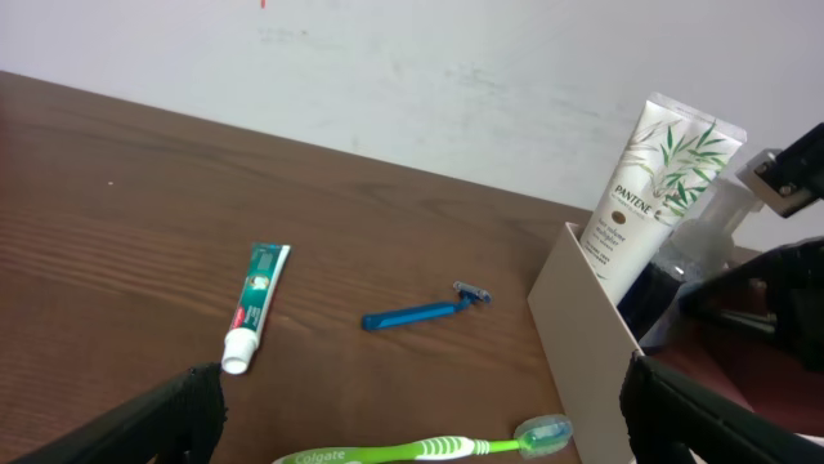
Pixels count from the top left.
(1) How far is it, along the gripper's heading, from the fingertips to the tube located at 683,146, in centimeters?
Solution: 20.4cm.
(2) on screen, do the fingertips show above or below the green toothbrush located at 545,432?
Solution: Above.
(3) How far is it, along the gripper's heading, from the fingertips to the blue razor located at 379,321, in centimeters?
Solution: 19.5cm.
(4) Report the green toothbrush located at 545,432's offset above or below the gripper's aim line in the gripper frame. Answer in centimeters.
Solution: Down 16.0cm.
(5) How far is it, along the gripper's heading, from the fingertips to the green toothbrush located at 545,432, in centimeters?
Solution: 11.3cm.
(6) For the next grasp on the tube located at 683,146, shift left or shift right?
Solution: Right.
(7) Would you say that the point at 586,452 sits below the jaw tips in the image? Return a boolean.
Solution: True.
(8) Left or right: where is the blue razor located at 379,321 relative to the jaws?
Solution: Left.
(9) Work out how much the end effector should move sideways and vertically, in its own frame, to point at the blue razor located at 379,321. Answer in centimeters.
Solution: Left 2.8cm and down 13.5cm.
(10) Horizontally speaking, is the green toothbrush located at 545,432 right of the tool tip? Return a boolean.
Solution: True
